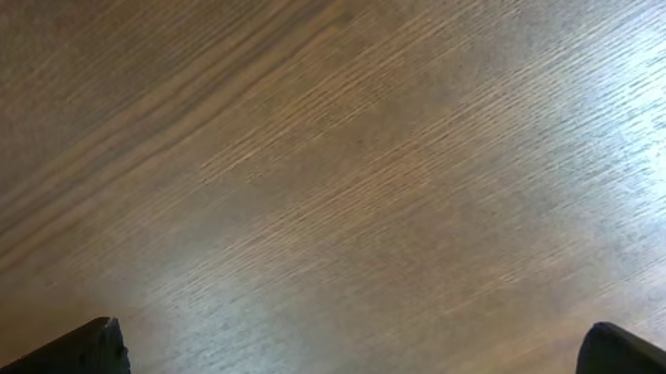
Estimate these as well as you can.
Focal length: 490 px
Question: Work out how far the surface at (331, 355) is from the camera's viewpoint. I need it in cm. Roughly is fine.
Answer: 33

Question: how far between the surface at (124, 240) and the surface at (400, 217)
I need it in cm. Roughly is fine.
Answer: 16

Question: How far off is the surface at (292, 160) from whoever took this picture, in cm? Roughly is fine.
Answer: 26

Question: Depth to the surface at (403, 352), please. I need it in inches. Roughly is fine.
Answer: 13

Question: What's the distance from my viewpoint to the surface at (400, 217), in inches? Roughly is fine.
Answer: 11

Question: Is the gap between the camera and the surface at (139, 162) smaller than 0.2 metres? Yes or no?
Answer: no

